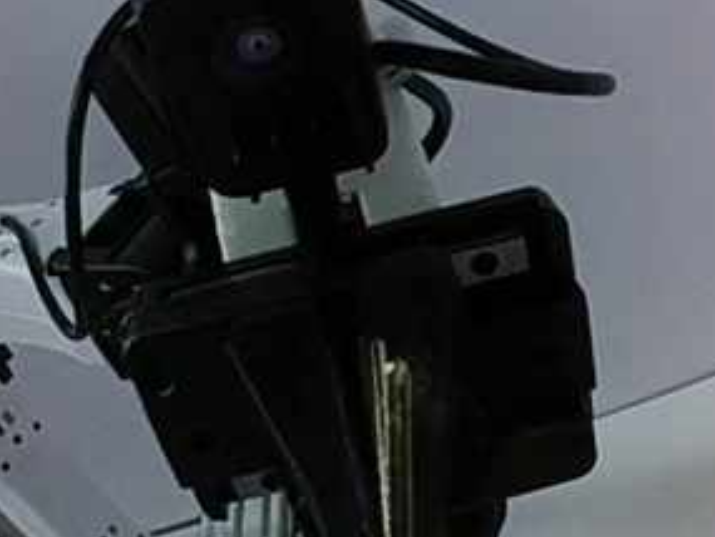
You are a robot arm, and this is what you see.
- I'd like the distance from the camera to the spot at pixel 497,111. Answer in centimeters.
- 60 cm
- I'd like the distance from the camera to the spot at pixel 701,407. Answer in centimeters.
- 71 cm
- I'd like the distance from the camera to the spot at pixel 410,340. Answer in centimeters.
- 16 cm
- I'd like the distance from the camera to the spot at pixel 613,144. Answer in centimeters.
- 61 cm
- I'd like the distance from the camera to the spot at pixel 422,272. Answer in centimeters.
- 17 cm
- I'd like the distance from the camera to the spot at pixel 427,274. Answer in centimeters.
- 17 cm
